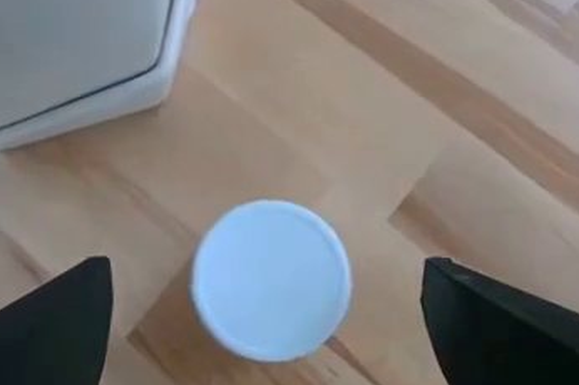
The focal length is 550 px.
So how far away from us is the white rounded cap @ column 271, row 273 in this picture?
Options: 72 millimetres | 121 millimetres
121 millimetres

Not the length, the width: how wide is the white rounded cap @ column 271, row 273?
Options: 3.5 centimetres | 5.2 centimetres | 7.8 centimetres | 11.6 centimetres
3.5 centimetres

